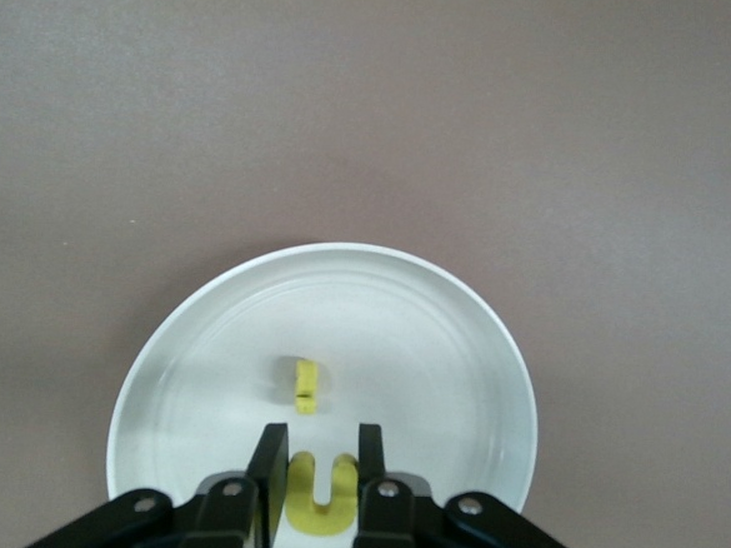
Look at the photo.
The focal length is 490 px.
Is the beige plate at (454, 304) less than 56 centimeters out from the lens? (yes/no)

yes

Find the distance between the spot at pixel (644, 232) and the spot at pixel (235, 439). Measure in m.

0.244 meters

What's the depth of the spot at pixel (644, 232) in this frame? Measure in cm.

26.9 centimeters

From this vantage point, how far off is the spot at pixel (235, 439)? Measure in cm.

23.3 centimeters

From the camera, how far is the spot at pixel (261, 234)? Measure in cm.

22.9 centimeters

